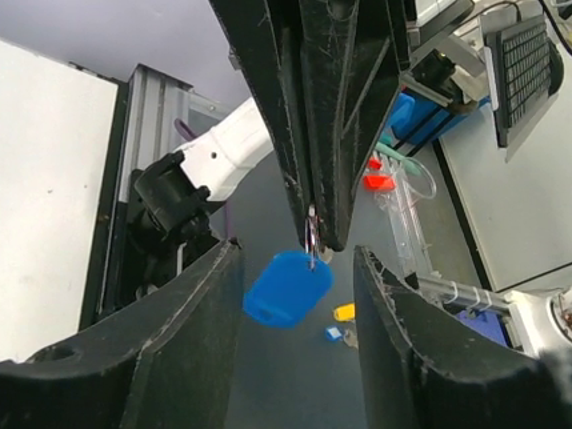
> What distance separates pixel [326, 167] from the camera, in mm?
168 mm.
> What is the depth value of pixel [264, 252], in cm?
76.4 cm.
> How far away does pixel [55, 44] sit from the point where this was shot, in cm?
75.7 cm.
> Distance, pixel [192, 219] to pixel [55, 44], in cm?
38.8 cm.
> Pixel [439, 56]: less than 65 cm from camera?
No.
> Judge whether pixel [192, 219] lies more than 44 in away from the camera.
No.
